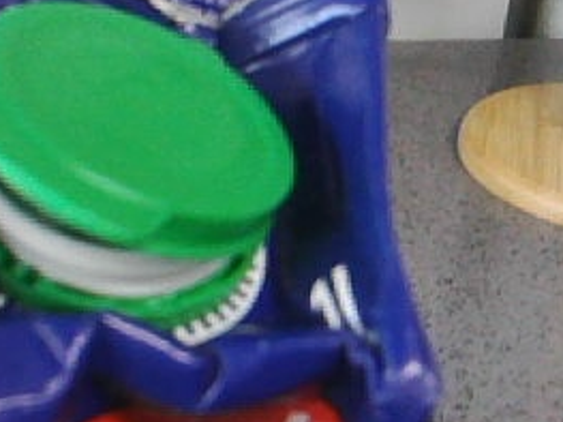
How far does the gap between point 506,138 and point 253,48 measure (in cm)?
42.5

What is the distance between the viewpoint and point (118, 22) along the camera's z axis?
0.09 metres

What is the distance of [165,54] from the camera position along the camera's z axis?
86 millimetres

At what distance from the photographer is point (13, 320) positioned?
0.07 m

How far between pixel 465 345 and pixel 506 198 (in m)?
0.11

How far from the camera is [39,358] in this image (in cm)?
7.1

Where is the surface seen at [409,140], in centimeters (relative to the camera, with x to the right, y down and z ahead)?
(6.1, -3.4, 52.1)

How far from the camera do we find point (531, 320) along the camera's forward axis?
40.6 cm

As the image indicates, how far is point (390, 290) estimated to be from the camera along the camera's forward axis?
3.22 inches

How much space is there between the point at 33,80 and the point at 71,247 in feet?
0.04

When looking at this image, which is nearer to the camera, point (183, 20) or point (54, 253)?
point (54, 253)

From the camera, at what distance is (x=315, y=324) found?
0.09 metres

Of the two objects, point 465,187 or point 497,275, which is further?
point 465,187

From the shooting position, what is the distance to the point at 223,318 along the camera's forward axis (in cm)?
8.0

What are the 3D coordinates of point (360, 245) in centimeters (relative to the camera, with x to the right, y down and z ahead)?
(0.6, 0.3, 8.4)

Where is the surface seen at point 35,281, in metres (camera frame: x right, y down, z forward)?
(-0.018, 0.005, 0.075)

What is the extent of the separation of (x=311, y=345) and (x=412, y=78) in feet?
1.67

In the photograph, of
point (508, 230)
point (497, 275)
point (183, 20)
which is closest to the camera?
point (183, 20)

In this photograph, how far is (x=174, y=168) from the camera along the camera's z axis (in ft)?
0.25

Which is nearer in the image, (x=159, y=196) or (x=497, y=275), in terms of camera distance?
(x=159, y=196)

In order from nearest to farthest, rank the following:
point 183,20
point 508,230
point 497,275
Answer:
point 183,20, point 497,275, point 508,230
